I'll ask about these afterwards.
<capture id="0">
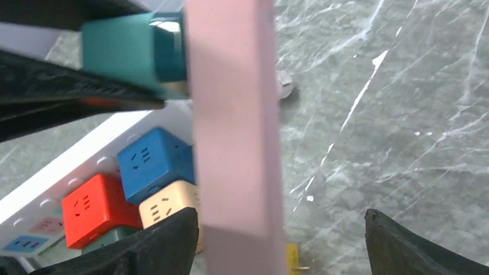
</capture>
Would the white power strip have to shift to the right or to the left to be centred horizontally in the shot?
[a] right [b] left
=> [a]
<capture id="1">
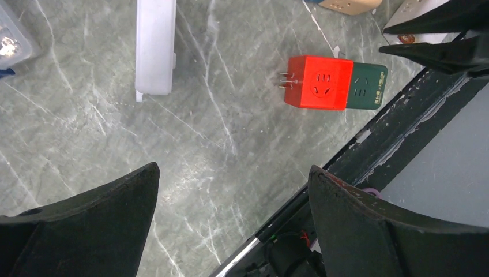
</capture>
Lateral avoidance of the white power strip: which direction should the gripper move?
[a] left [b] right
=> [b]
